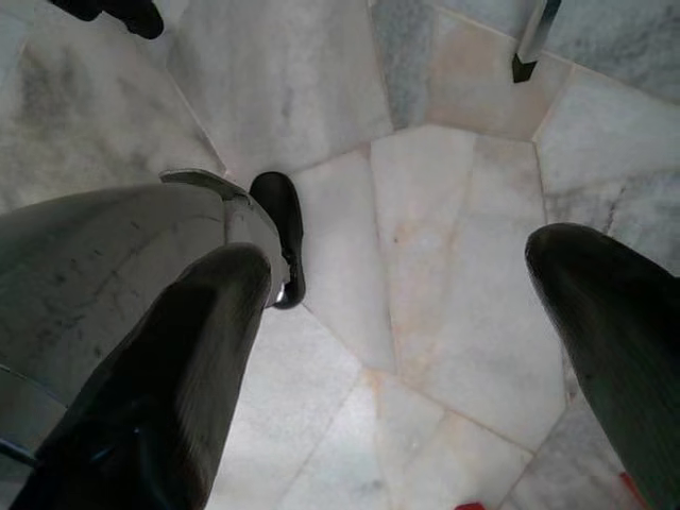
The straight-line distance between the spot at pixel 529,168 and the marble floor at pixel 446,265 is 17.9 cm.
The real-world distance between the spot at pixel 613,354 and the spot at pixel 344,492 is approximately 71.2 cm.
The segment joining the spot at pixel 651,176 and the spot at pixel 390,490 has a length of 61.2 cm.
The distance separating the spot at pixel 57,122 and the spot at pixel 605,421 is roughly 70.6 cm.
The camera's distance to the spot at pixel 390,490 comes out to 67.9 cm.
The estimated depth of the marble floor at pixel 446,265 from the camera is 62.5 cm.
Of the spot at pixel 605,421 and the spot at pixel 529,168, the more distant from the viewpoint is the spot at pixel 529,168.
